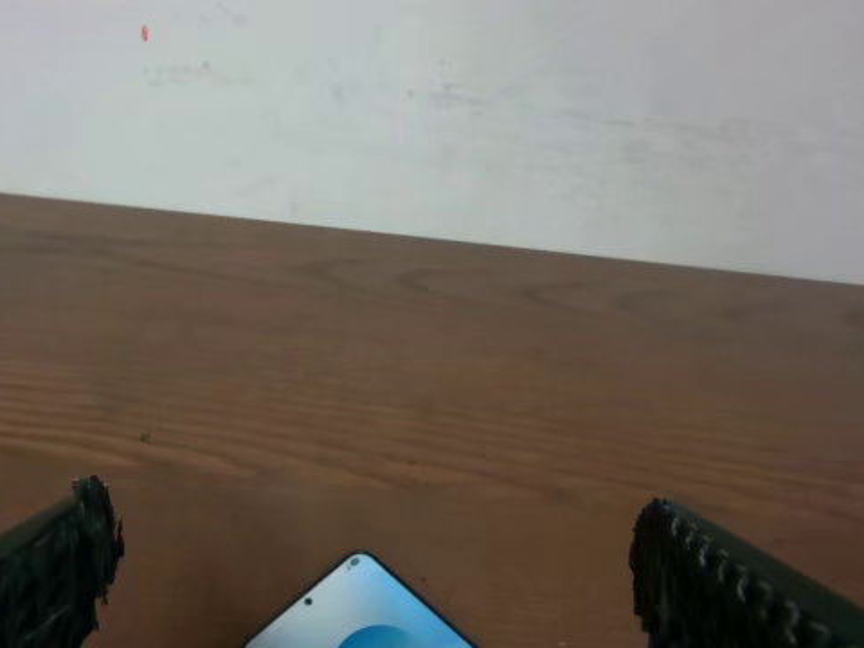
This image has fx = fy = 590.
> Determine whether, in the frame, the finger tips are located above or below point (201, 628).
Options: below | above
above
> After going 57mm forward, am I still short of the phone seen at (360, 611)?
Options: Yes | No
Yes
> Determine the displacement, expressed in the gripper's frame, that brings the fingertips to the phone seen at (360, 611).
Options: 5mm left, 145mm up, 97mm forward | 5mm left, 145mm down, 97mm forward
5mm left, 145mm down, 97mm forward
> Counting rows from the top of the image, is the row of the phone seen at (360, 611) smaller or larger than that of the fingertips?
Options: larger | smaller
larger
